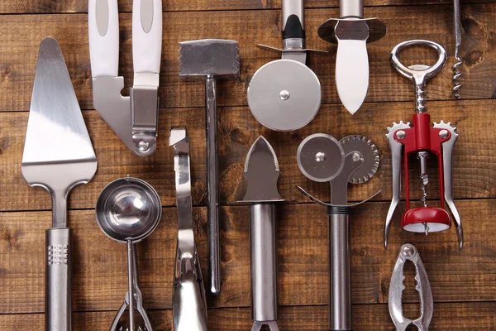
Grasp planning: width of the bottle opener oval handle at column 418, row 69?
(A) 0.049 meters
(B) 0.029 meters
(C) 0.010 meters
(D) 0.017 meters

A

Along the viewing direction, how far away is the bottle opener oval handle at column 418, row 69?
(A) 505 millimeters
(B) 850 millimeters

B

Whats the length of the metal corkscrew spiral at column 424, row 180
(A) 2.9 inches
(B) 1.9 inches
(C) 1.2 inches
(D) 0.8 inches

A

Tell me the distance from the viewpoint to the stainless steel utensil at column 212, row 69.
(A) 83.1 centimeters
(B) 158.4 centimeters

A

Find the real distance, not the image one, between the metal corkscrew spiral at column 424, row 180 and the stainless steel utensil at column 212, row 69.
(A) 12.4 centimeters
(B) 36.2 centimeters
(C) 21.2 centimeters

C

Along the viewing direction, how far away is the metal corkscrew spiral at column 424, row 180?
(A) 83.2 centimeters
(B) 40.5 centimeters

A

